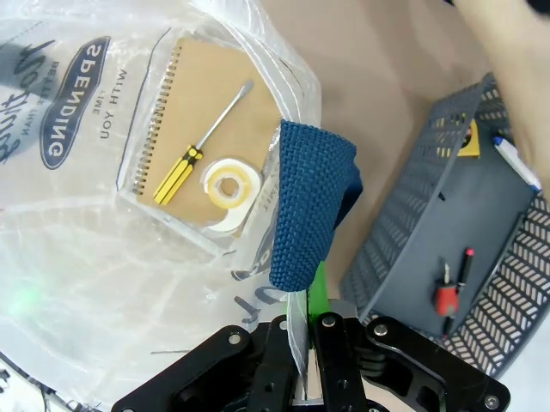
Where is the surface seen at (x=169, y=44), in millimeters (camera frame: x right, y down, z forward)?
(-124, -197, 315)

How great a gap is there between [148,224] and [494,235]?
1.484 ft

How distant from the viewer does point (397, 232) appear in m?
0.28

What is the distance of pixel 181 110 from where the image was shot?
1.125 ft

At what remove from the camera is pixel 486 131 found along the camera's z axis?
322mm

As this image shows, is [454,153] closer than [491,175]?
Yes

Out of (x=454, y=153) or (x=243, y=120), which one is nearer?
(x=454, y=153)

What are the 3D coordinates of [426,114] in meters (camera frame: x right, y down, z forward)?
(0.181, -0.117, 0.332)

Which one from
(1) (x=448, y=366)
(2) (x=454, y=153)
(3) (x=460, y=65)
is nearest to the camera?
(1) (x=448, y=366)

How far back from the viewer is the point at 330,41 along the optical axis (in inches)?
12.65

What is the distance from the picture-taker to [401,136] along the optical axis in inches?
13.42

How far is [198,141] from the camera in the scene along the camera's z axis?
354 mm

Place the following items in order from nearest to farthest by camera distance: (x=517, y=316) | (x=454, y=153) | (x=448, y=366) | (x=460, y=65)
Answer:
(x=448, y=366)
(x=454, y=153)
(x=517, y=316)
(x=460, y=65)

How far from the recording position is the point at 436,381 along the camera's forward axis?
2.89 inches

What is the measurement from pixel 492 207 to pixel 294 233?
0.38 m

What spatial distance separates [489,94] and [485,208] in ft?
0.54

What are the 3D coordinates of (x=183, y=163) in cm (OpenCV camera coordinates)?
(-10.5, -5.5, 34.1)

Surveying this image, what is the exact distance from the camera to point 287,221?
0.10 m

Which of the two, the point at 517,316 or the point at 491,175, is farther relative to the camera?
the point at 491,175

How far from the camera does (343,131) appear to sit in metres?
0.34

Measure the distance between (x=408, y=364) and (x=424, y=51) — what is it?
36.2 cm

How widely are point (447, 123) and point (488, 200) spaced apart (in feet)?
0.52

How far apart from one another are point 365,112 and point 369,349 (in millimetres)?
302
